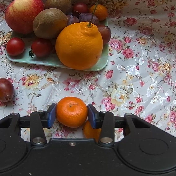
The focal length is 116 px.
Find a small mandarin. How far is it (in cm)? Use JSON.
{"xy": [71, 111], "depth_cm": 12.8}
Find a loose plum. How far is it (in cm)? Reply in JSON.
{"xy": [4, 89], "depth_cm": 14.5}
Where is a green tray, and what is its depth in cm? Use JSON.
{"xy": [47, 60], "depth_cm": 18.3}
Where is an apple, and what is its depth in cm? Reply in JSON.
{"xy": [22, 13], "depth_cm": 14.1}
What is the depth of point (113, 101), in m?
0.175
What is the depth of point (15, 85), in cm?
17.5
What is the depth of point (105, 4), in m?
0.194
